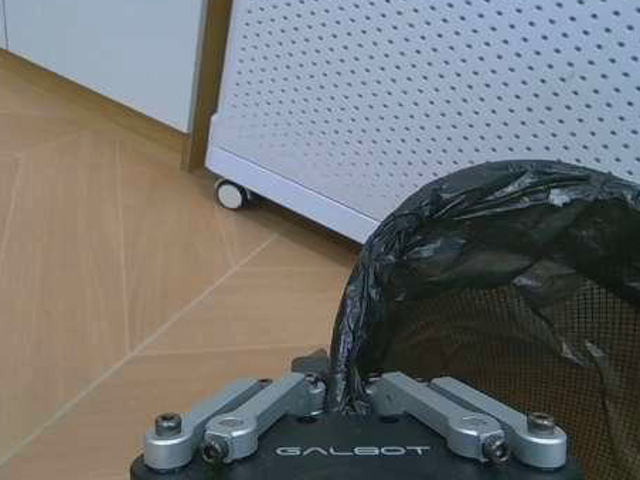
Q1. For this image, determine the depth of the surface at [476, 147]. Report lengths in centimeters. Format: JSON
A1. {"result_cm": 63.7}

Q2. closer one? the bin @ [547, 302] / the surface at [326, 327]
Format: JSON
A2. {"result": "bin @ [547, 302]"}

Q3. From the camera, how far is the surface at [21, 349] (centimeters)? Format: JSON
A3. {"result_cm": 55.7}

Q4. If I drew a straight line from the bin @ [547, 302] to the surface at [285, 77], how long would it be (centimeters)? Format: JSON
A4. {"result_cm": 53.0}

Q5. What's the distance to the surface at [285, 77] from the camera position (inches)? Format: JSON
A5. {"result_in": 27.8}

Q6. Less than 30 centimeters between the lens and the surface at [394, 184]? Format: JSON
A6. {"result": false}

